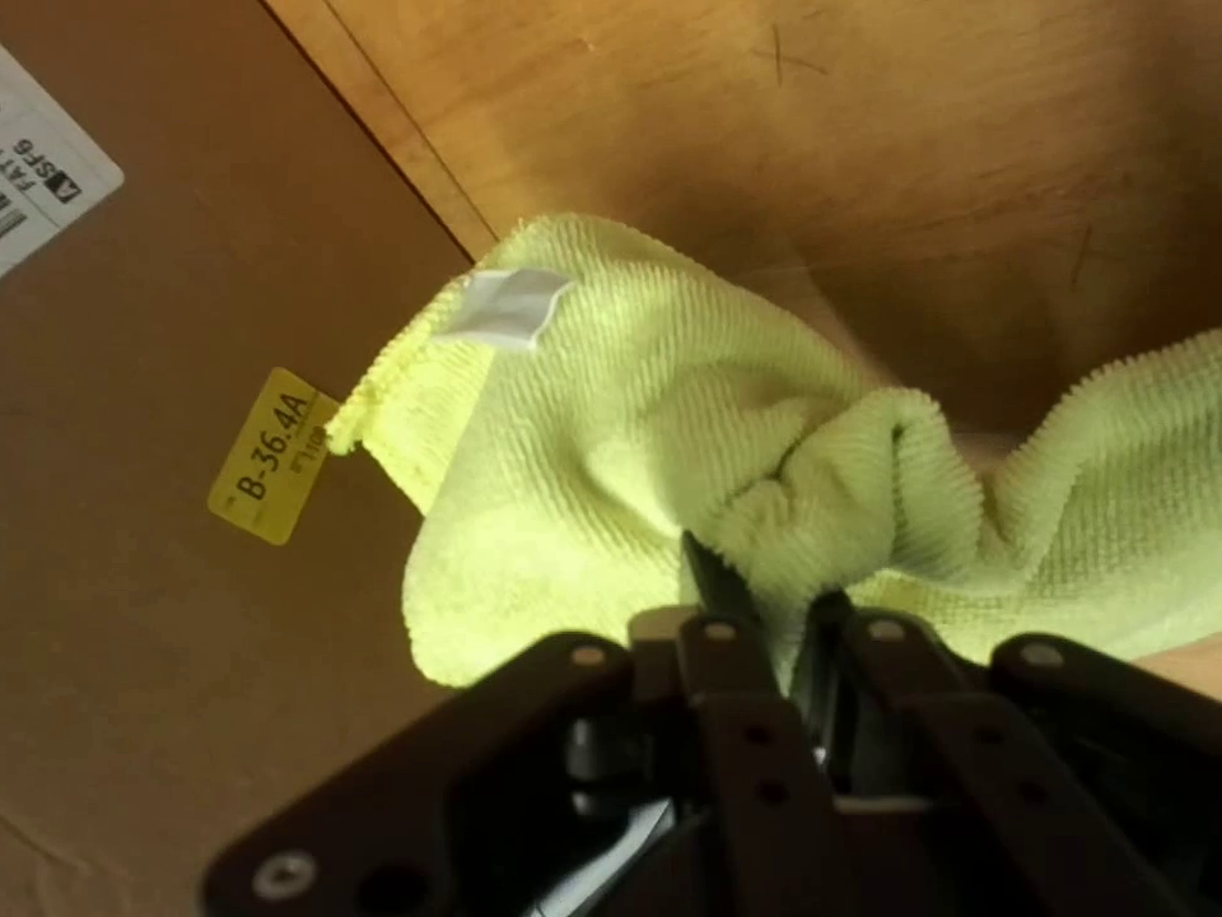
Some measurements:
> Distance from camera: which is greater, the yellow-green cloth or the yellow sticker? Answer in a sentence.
Of the yellow-green cloth and the yellow sticker, the one farther from the camera is the yellow sticker.
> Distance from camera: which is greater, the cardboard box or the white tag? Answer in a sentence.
Of the cardboard box and the white tag, the one farther from the camera is the cardboard box.
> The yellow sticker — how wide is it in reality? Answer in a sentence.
The breadth of the yellow sticker is about 0.9 in.
